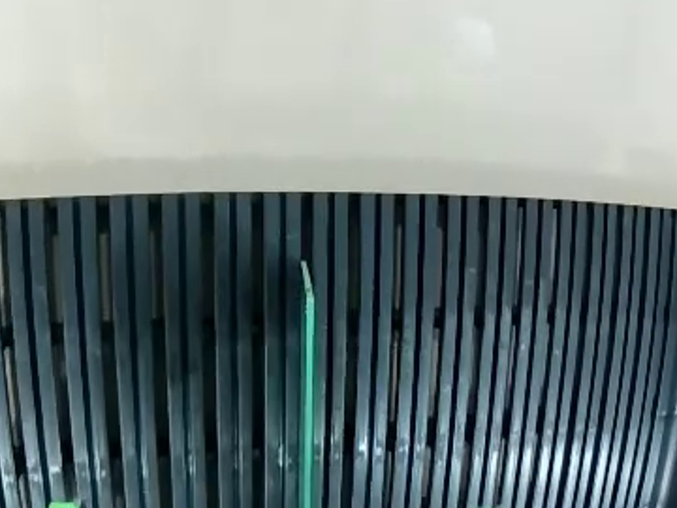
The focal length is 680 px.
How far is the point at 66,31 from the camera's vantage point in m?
0.20

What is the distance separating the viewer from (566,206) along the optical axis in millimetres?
242

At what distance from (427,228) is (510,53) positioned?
85mm

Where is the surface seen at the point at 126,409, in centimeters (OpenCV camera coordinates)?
(-6.7, 4.9, 20.1)

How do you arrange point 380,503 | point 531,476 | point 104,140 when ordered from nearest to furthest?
point 104,140, point 380,503, point 531,476

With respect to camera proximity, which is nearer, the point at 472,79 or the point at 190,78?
the point at 190,78

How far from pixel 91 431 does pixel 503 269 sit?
0.15 metres

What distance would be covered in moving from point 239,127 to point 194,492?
124mm

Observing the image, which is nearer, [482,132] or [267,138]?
[267,138]

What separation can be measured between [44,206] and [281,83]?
90 mm

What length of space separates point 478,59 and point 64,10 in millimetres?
151

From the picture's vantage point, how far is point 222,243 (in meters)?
0.21

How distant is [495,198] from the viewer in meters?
0.23

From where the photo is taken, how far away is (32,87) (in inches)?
7.99

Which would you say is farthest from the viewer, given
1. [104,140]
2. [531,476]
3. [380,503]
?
[531,476]

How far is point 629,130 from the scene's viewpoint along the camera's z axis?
0.901 ft

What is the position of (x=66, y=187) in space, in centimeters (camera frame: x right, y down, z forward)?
(-8.9, -2.4, 21.0)

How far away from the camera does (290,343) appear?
8.47 inches

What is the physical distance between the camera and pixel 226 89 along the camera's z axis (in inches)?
8.77

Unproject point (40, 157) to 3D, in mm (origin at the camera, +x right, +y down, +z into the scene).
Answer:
(-97, -34, 206)

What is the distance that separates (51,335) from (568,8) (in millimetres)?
236

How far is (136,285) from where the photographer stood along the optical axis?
0.652ft

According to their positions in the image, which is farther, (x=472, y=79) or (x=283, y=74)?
(x=472, y=79)
